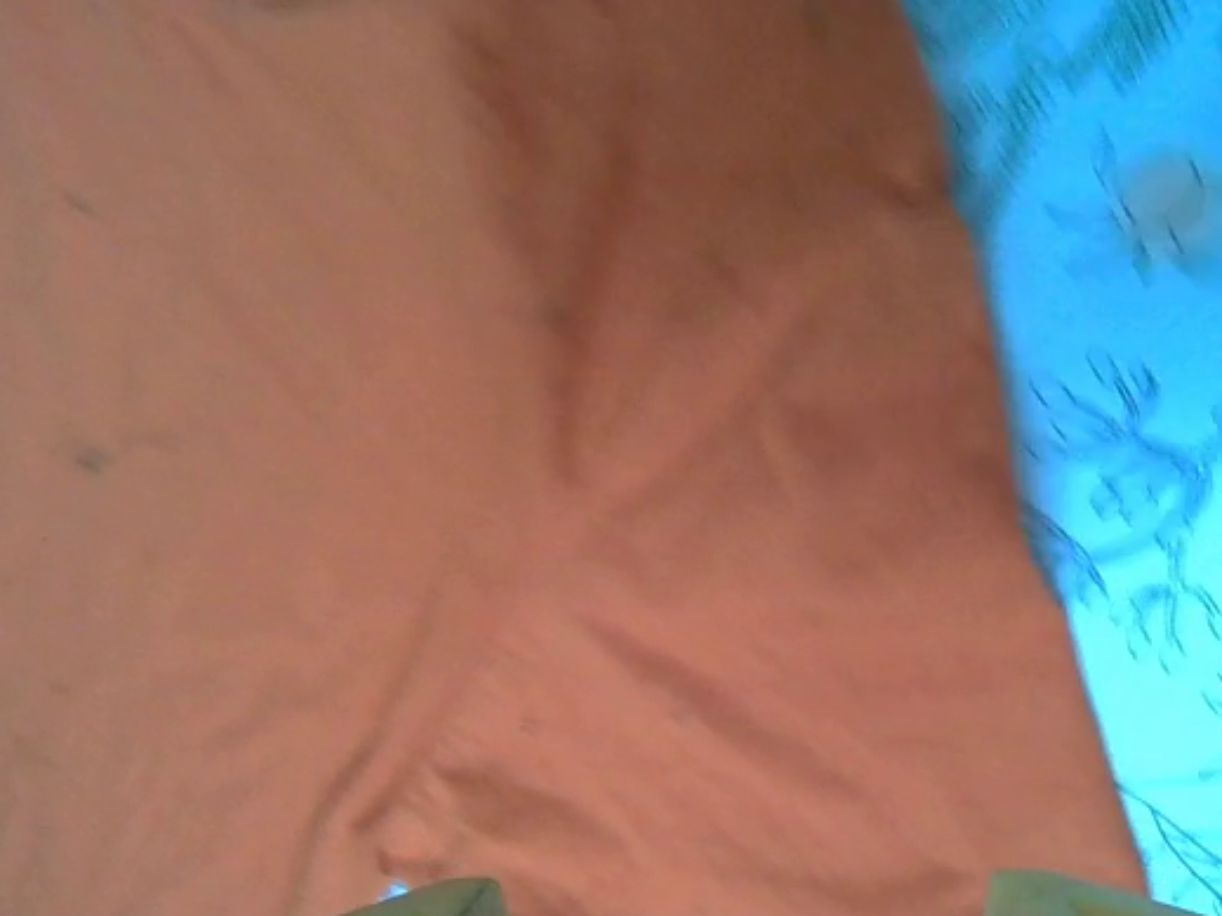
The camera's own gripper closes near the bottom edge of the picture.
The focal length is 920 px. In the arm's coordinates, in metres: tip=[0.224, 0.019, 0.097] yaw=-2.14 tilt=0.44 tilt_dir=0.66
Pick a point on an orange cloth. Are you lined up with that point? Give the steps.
Orange cloth: at (495, 458)
Spot straight below the gripper: (929, 632)
Gap right in the picture ≈ -0.092 m
Gap up in the picture ≈ 0.028 m
Picture right, in the arm's axes = (cos(yaw), sin(yaw)) = (cos(-2.14), sin(-2.14)) = (-0.539, -0.842)
Picture up, in the arm's axes = (-sin(yaw), cos(yaw)) = (0.842, -0.539)
Move = gap right * picture right + gap up * picture up = -0.092 * (-0.539, -0.842) + 0.028 * (0.842, -0.539) = (0.073, 0.062) m
Goal = tip + move = (0.224, 0.019) + (0.073, 0.062) = (0.297, 0.081) m
Distance to move = sqrt(0.073^2 + 0.062^2) = 0.096 m
Lined up (within 0.02 m)? 0.096 >= 0.02, so no
